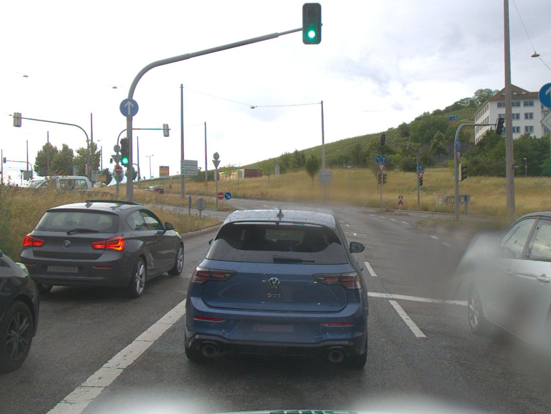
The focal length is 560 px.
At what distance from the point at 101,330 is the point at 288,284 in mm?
3006

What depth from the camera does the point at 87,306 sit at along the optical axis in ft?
26.4

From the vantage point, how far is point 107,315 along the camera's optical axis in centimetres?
747

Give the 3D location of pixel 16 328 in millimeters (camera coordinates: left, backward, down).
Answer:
(2334, -5055, 1044)

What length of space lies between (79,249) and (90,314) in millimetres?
993

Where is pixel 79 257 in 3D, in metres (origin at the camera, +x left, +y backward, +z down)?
(2.85, -8.13, 0.70)

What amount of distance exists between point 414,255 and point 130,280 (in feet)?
35.2

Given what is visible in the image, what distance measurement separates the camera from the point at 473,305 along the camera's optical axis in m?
7.20

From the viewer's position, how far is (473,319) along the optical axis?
729 centimetres

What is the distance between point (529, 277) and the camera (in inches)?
215

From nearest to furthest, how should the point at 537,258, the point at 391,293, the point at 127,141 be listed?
the point at 537,258, the point at 391,293, the point at 127,141

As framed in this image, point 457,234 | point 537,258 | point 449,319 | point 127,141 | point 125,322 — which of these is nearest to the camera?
point 537,258

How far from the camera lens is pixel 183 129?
58.5 m

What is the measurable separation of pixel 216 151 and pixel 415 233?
25.6 meters

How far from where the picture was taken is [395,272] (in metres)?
13.0

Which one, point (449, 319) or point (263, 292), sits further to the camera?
point (449, 319)

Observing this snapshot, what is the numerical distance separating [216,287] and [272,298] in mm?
490

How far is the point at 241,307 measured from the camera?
478cm

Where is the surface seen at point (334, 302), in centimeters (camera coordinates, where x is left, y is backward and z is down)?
(-51, -479, 78)

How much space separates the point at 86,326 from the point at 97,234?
5.25ft

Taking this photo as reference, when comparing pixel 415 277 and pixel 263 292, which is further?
pixel 415 277

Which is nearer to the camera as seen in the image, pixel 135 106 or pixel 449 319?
pixel 449 319

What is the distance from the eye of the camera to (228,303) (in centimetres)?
481
